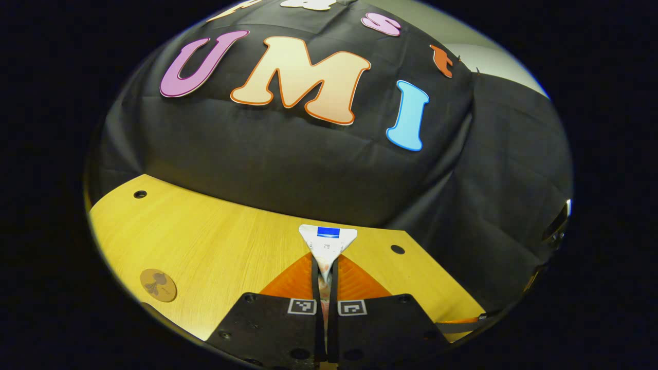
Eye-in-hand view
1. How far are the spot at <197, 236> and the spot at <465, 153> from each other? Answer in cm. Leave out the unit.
95.6
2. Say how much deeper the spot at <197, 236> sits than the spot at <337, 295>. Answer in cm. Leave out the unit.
16.9
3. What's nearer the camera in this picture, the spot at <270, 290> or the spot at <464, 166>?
spot at <270, 290>
